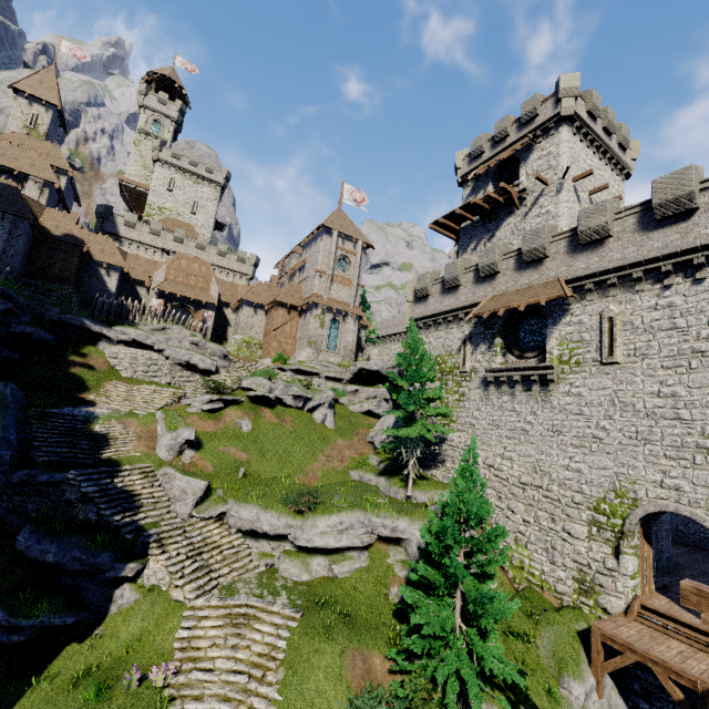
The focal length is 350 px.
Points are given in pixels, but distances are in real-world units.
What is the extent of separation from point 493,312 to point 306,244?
28871 mm

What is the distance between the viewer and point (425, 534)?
12.0m

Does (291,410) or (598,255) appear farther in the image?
(291,410)

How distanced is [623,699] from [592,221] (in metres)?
19.3

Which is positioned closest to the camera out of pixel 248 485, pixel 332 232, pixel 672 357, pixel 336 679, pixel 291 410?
pixel 336 679

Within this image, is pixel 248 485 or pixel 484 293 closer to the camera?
pixel 248 485

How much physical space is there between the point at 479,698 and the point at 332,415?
21.1 meters

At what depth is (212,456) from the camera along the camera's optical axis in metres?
21.0

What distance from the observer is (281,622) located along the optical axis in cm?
1290

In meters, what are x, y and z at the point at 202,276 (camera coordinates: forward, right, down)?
(38.53, -16.56, -8.49)

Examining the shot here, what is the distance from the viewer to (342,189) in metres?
45.6

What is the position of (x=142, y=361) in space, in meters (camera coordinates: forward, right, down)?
(27.41, -16.40, 0.56)

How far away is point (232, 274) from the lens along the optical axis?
55.1 m

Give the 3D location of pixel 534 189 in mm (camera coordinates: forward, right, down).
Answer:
(27688, 14060, -12849)

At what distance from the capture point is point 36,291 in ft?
92.8

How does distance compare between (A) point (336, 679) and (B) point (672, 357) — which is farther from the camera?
(B) point (672, 357)

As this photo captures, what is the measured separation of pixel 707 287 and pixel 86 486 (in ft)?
86.9

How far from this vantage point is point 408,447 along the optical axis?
22.2 meters

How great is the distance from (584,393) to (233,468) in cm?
1926

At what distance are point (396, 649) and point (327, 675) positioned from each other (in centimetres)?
241

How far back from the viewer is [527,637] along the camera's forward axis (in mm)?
13180

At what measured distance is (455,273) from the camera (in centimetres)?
2428

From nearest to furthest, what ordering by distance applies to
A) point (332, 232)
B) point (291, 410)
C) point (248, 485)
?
1. point (248, 485)
2. point (291, 410)
3. point (332, 232)
